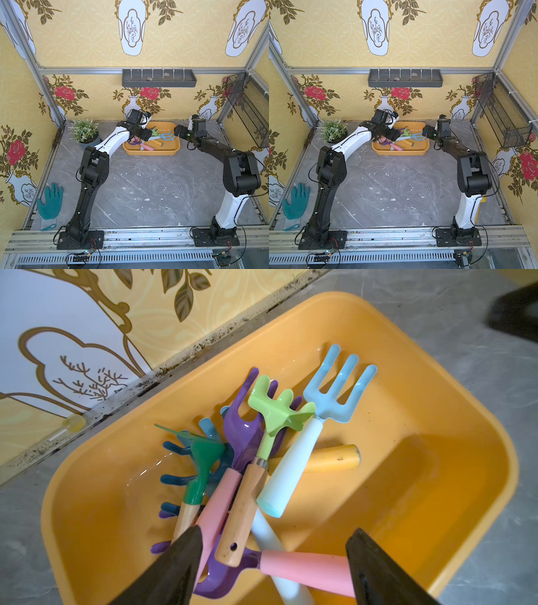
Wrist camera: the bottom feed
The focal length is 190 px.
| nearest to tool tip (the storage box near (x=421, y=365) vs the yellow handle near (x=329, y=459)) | yellow handle |
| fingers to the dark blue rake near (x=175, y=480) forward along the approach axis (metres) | 0.09 |
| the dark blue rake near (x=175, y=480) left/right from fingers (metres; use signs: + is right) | -0.10 |
